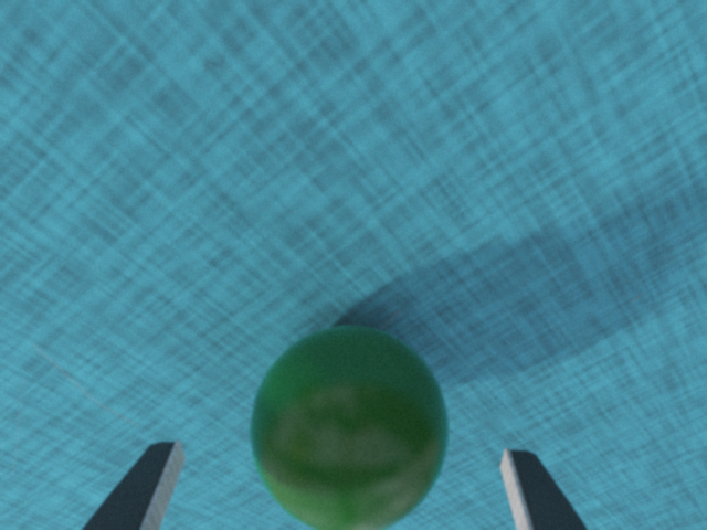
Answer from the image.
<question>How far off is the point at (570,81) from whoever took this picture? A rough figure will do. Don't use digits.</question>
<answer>ten centimetres</answer>
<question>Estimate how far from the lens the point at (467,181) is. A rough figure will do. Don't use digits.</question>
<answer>eleven centimetres</answer>
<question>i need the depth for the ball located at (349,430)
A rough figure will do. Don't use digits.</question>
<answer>ten centimetres</answer>
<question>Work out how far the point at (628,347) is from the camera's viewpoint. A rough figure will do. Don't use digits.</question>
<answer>fifteen centimetres</answer>
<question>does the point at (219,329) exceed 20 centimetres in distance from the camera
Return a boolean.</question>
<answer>false</answer>
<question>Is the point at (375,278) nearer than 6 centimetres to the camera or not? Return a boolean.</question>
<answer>false</answer>
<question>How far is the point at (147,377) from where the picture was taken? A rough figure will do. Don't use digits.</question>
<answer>fourteen centimetres</answer>
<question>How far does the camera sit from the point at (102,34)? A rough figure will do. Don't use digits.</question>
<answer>nine centimetres</answer>
